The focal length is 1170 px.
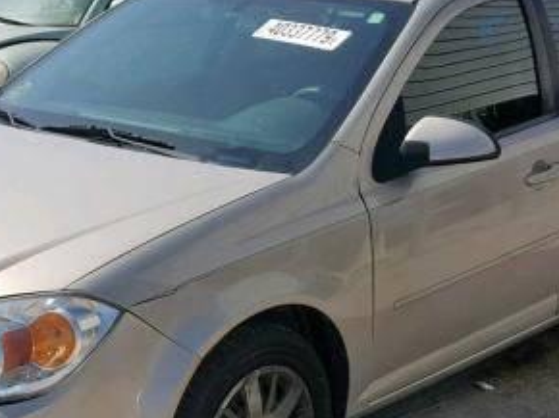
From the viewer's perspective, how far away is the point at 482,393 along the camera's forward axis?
465 centimetres

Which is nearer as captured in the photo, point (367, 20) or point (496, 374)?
point (367, 20)

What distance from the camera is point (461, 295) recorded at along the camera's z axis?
3.98 meters

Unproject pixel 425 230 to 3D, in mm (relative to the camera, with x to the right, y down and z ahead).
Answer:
(452, 65, 3741)

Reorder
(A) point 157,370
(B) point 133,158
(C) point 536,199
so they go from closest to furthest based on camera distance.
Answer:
(A) point 157,370, (B) point 133,158, (C) point 536,199

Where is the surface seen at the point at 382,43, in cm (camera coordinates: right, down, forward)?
(33, -53, 380)

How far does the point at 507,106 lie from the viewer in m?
4.23

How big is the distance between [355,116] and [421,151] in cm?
22

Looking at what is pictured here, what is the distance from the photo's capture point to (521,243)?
13.8 ft

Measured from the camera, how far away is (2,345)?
9.06ft

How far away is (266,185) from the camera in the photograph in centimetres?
334

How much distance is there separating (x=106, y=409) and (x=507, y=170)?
184cm

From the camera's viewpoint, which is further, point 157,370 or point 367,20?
point 367,20

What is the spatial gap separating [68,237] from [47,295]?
9.8 inches

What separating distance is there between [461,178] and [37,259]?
1.55 m

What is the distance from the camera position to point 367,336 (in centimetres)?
360

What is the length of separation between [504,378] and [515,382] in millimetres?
49

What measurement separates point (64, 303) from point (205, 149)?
0.92 m

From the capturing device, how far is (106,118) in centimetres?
390

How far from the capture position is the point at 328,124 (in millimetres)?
3580

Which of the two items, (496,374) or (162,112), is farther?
(496,374)

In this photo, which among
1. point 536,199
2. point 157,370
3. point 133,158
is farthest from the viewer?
point 536,199

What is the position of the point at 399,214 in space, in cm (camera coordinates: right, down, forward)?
(36, 2, 364)
